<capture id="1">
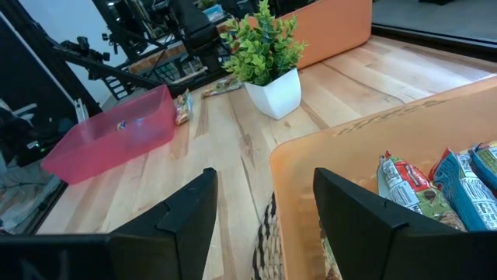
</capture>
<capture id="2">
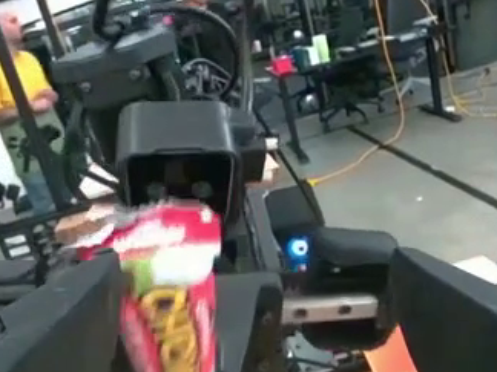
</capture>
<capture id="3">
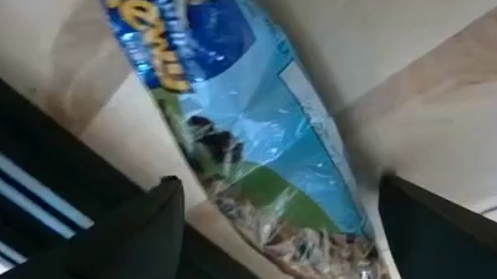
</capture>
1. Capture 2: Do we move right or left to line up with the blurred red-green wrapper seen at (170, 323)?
left
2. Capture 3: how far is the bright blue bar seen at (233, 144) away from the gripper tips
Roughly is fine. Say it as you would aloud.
three centimetres
